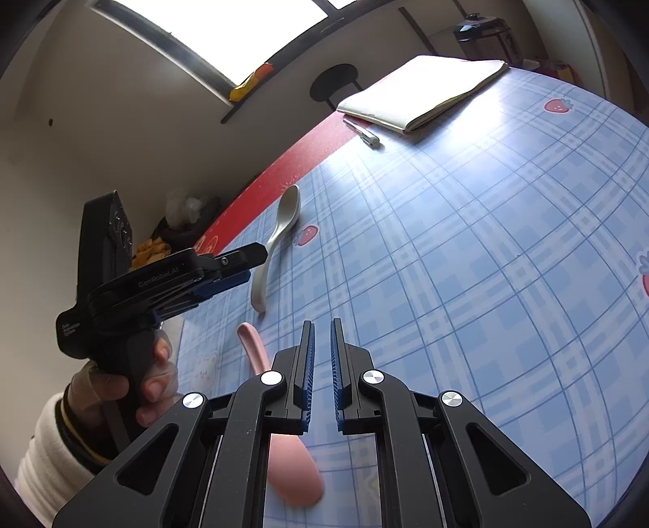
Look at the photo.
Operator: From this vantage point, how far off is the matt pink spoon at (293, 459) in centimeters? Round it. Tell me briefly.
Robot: 11 centimetres from the camera.
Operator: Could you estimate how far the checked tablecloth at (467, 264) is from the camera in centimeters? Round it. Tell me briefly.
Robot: Approximately 11 centimetres.
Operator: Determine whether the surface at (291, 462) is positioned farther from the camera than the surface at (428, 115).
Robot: no
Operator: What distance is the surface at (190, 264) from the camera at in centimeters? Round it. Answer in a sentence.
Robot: It's 13 centimetres away.
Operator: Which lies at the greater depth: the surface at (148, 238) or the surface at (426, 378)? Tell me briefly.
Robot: the surface at (148, 238)
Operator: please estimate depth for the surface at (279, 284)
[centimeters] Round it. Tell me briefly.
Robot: Roughly 23 centimetres.
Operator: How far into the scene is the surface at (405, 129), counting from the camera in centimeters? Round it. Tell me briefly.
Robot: 20 centimetres or so.
